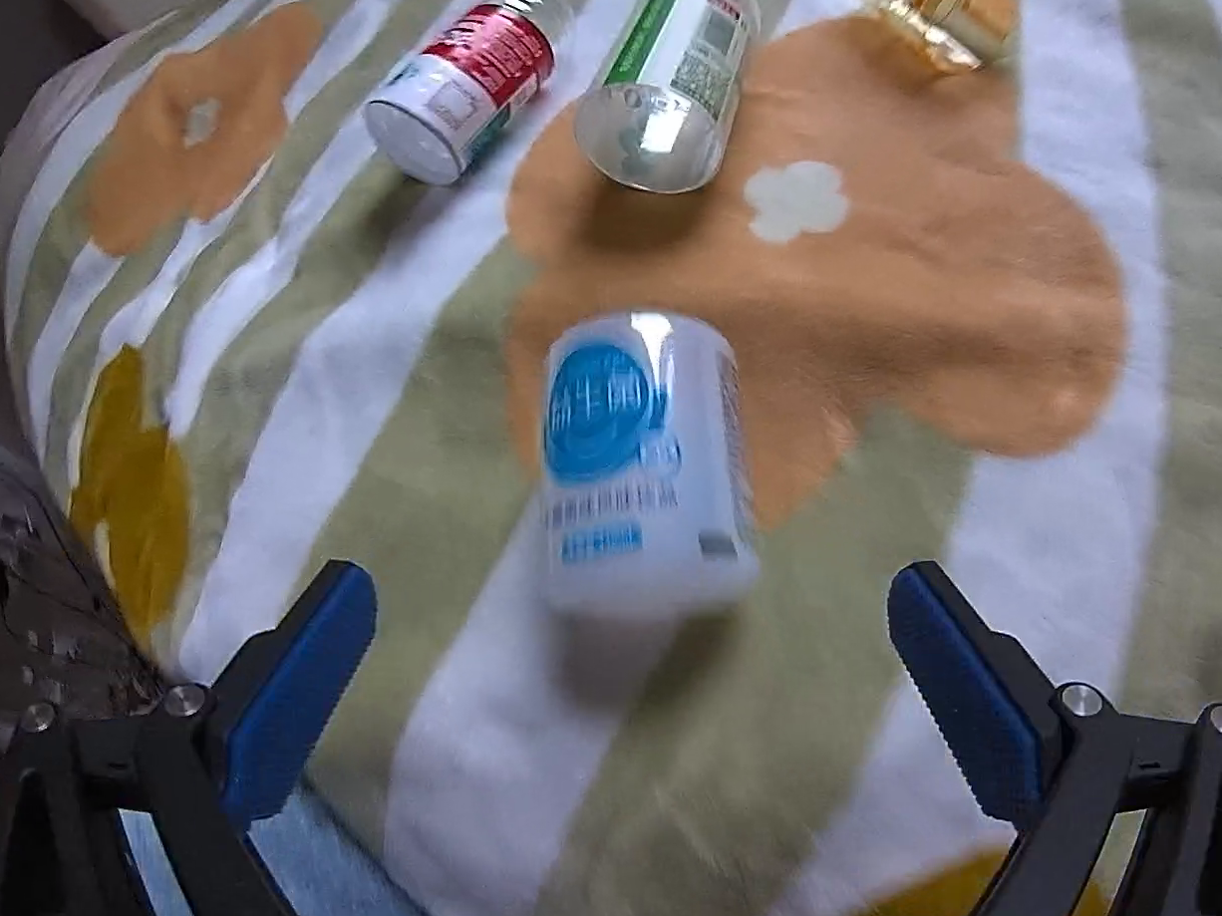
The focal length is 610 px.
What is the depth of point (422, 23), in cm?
38.5
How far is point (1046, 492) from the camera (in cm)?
15.1
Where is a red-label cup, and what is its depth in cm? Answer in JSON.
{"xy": [467, 83], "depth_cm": 26.0}
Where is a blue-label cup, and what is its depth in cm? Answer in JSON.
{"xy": [642, 461], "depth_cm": 14.3}
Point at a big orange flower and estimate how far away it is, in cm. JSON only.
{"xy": [906, 272], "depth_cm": 19.6}
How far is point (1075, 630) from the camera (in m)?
0.131
